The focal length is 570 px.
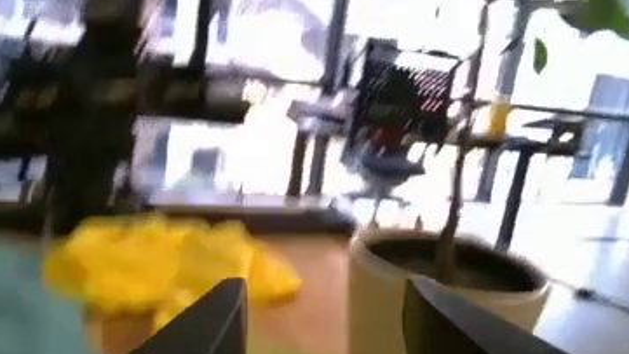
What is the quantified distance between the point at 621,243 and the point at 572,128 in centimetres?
171.0

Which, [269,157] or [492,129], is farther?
[269,157]

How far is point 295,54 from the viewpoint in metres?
3.94

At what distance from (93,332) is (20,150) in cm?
64.5

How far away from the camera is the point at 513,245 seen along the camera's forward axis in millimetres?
3879

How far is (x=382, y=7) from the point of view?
3.88 metres

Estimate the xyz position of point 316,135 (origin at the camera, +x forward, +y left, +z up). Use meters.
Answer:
(2.658, -0.003, 0.192)

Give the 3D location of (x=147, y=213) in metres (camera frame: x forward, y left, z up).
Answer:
(0.769, 0.232, -0.051)

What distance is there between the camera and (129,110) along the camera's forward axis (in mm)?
572

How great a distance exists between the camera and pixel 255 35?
3843 millimetres

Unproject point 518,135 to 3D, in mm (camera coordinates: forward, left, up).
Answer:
(3167, -1101, 224)

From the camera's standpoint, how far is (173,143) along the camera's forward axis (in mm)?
3753

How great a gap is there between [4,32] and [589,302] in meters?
3.71

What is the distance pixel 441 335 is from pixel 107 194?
0.68 meters

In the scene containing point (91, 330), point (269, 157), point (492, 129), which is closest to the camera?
point (91, 330)

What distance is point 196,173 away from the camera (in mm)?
3811

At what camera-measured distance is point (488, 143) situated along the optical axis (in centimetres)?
298.7

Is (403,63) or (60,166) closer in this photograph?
(60,166)

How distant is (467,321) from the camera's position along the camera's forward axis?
0.278 feet

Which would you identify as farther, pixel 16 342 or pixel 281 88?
pixel 281 88

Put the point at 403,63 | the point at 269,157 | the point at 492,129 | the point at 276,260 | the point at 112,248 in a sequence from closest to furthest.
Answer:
the point at 112,248 < the point at 276,260 < the point at 403,63 < the point at 492,129 < the point at 269,157

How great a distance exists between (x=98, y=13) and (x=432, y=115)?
222.9 centimetres

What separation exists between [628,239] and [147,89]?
4688 millimetres
